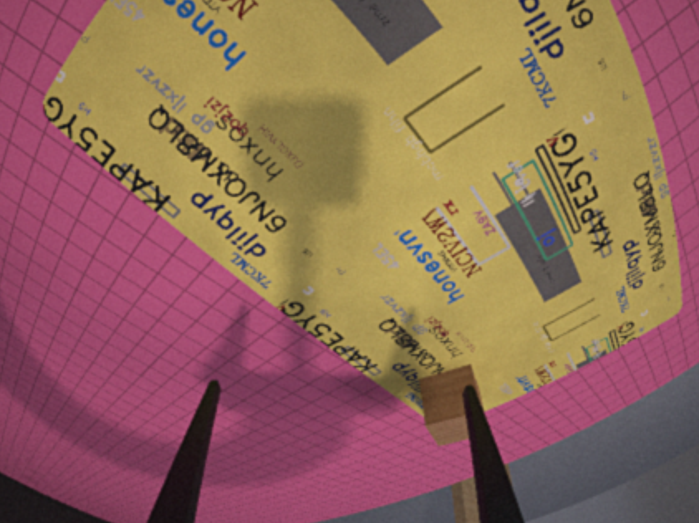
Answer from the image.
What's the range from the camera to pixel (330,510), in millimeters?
481 mm
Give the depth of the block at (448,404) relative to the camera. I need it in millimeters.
247 mm
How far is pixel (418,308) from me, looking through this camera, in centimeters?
22.6 cm
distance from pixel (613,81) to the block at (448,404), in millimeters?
205 mm
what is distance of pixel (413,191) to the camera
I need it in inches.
7.0 in
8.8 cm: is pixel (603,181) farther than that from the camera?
yes
